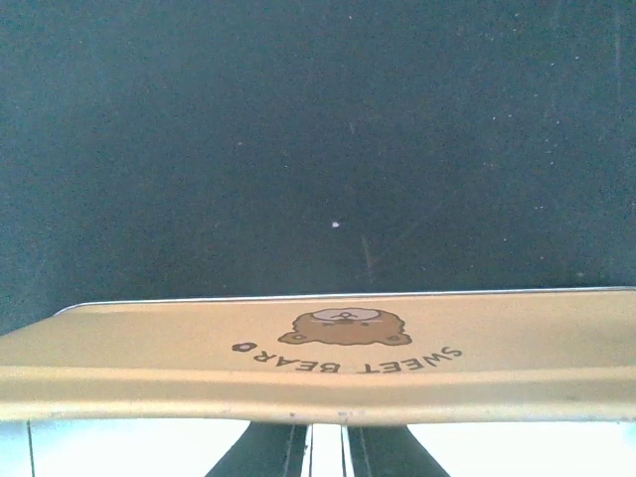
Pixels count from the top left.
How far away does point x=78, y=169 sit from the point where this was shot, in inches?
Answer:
Approximately 4 in.
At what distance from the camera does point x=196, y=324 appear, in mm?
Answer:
It's roughly 86 mm from the lens.
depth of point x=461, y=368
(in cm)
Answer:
I'd estimate 6 cm.
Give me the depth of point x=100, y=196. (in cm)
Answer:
The camera is 11 cm from point x=100, y=196.
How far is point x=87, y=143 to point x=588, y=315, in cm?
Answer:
Roughly 13 cm in a straight line.
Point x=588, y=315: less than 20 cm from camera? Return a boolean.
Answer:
True
